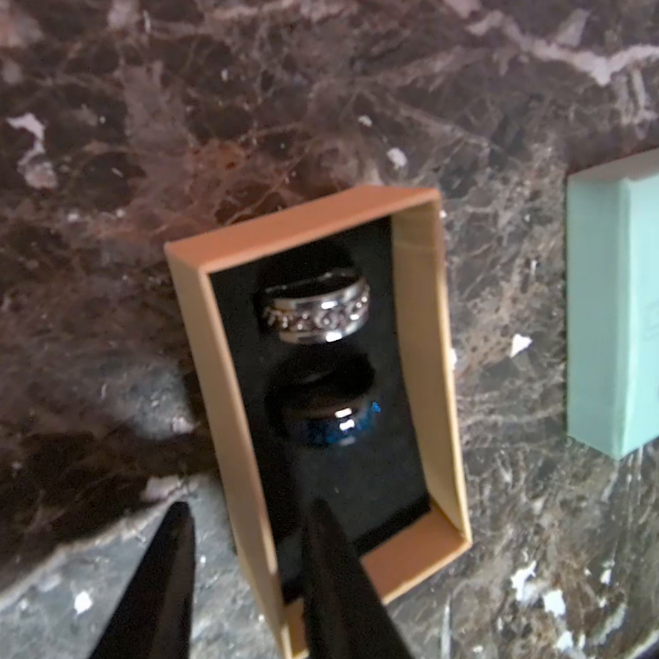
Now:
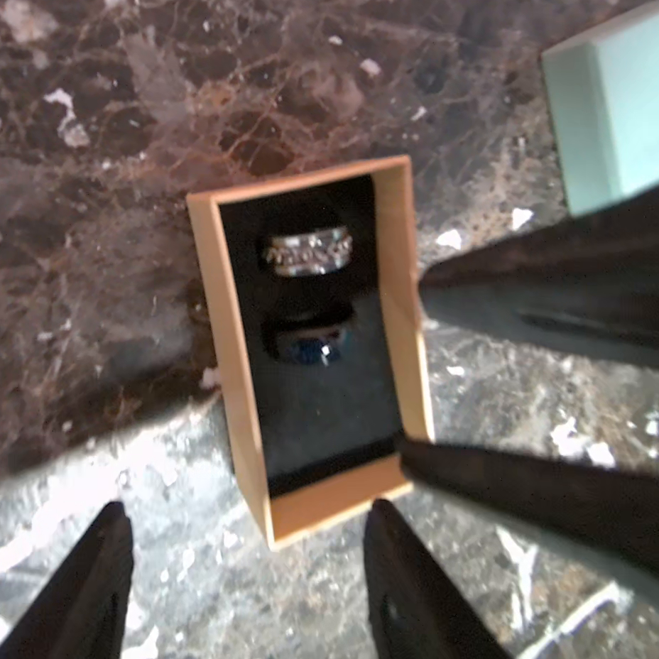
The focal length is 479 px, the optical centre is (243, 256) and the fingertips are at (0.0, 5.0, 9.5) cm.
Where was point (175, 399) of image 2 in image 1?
[107, 511]
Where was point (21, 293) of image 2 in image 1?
out of view
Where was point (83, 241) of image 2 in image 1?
[25, 305]
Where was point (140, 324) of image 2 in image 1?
[81, 416]
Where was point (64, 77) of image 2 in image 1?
[38, 100]
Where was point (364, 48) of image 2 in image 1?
[394, 135]
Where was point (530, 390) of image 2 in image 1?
[499, 529]
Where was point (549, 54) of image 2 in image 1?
[575, 178]
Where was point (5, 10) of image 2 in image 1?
out of view
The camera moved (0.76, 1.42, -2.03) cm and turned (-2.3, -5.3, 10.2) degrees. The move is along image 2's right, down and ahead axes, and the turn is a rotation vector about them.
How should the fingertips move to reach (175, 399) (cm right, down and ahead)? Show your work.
In image 1: (107, 511)
Lens distortion: small
Corrected for the turn = (107, 511) rotated by (2.3, 5.3, -10.2) degrees = (199, 498)
Shift in y = 498 - 399 = 99 px
Pixels from centre = 498 - 256 = 242 px
Depth = (focal length × move down - pixels from centre × move ahead) / shift = (479 × 1.42 - 242 × (-2.03)) / 99 = (680.18 - (-491.26)) / 99 = 1171.44 / 99 = 11.8 cm
Right of the camera ≈ -1.7 cm
Down from the camera ≈ 3.3 cm
Offset = (right, down, depth) - fingertips = (-1.7, 3.3, 11.8) - (0.0, 5.0, 9.5) = (-1.7, -1.7, 2.3) cm
Is that point where the fingertips would close? no
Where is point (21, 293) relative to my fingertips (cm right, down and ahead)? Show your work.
In image 1: out of view, so can't triangulate
Depth by eye ≈ 10.8 cm
Right of the camera = (x - centre x) × depth / focal length = (21 - 243) × 10.8 / 479 = -5.0 cm
Down from the camera = (y - centre y) × depth / focal length = (293 - 256) × 10.8 / 479 = 0.8 cm
Offset = (right, down, depth) - fingertips = (-5.0, 0.8, 10.8) - (0.0, 5.0, 9.5) = (-5.0, -4.2, 1.3) cm
Is that point where the fingertips would close? no
